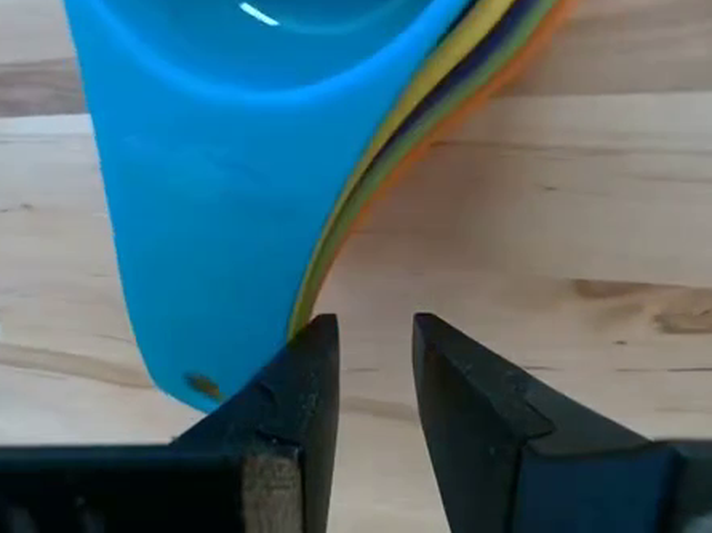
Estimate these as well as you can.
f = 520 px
Measured along the approach axis, the fingertips are short of the light blue cup by 0.026m.
Lining my fingers up with the light blue cup takes a sideways move of 0.028m left.
On the wrist cam picture, the light blue cup is away from where the fingers aim, vertically, by 0.056m up.
